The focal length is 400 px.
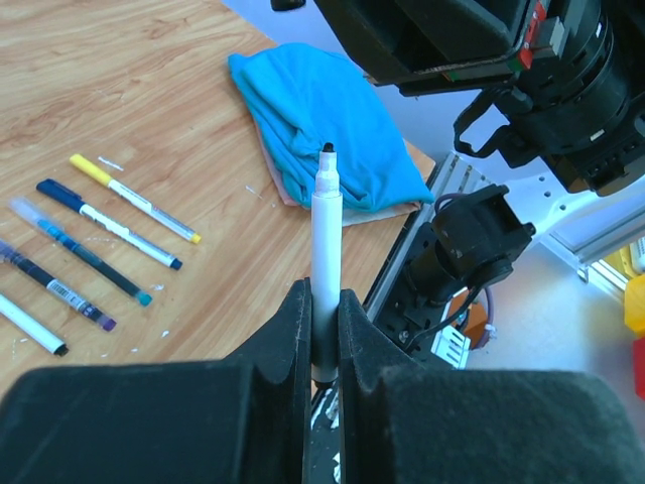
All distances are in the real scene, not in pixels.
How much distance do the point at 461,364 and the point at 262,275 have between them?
9.67 inches

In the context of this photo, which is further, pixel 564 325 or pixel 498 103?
pixel 564 325

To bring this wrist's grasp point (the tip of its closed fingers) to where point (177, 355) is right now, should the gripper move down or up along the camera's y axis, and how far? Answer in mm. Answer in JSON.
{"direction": "down", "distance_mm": 72}

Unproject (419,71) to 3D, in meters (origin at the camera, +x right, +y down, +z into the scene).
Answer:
(0.032, -0.062, 0.140)

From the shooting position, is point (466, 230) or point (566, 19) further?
point (466, 230)

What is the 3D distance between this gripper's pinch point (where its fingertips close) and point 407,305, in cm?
31.2

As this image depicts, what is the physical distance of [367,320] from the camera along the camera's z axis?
0.108m

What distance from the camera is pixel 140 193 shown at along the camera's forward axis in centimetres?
38.9

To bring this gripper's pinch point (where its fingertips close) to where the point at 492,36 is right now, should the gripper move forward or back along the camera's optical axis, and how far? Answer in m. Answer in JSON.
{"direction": "back", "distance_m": 0.038}

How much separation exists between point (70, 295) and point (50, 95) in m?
0.236

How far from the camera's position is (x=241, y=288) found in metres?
0.381

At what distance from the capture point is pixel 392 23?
0.420 feet

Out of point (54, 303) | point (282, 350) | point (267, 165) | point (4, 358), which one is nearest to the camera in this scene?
point (282, 350)

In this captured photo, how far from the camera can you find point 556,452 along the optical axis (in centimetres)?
3.0

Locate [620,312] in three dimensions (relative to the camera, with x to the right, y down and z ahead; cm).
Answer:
(49.2, 11.2, 65.6)

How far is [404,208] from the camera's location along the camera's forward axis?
543 mm

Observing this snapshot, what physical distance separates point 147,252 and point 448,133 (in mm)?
531

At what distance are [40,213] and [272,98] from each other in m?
0.284

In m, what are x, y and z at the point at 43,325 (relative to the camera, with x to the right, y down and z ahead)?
(-0.215, 0.060, 0.294)

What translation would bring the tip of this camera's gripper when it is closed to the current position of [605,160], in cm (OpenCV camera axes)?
(15.8, -6.7, 7.2)

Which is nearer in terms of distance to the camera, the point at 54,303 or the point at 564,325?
the point at 54,303

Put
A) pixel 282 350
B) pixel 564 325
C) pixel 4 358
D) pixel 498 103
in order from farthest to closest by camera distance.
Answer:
pixel 564 325 → pixel 4 358 → pixel 498 103 → pixel 282 350

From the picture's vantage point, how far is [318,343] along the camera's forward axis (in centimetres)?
9.6

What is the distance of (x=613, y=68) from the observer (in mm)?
171

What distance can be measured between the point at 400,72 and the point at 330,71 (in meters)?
0.495

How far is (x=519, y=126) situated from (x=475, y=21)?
0.123m

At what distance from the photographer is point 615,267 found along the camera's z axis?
0.726 m
